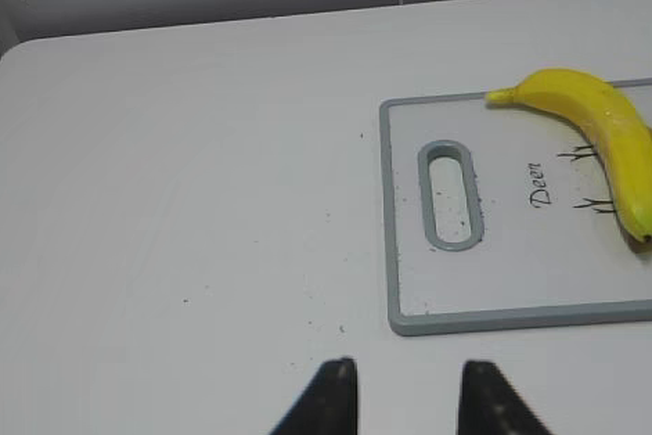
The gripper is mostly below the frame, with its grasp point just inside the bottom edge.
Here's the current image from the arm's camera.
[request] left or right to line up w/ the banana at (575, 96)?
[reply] Right
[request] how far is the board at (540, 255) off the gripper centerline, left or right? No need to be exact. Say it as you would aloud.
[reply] Right nine centimetres
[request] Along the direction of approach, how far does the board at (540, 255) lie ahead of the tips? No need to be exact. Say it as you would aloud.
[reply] Thirty-one centimetres
